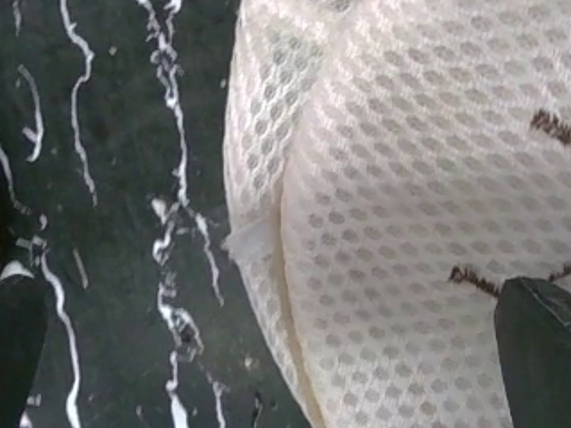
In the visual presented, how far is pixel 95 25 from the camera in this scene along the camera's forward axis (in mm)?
211

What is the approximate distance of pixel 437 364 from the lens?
6.27 inches

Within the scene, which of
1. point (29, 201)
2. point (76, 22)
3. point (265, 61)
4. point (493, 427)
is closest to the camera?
point (493, 427)

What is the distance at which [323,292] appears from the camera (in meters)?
0.168

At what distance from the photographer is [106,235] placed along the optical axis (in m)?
0.226

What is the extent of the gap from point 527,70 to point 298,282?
68mm

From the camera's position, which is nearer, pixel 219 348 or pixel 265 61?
pixel 265 61

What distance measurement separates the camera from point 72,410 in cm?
25.1

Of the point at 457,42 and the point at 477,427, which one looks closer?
the point at 457,42

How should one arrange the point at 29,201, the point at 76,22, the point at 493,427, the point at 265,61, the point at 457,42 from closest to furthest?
1. the point at 457,42
2. the point at 493,427
3. the point at 265,61
4. the point at 76,22
5. the point at 29,201

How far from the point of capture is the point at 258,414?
21.5 cm

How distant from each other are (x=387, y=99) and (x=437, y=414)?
2.62 inches

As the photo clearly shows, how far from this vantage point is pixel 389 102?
14.6 centimetres

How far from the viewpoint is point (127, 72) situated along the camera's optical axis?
0.209 meters

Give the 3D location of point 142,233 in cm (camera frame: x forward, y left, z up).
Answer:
(22.0, 4.0, -0.5)

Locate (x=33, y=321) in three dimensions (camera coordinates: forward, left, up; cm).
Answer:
(14.4, 4.6, -2.0)

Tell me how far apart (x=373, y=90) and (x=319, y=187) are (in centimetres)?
2.4

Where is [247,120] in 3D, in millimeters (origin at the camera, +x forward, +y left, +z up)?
(183, 9, 22)

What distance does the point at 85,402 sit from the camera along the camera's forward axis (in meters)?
0.247

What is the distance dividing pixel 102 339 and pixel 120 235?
0.115 feet

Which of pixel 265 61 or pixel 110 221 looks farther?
pixel 110 221

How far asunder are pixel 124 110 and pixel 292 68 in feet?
0.199

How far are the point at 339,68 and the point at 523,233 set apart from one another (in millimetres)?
47
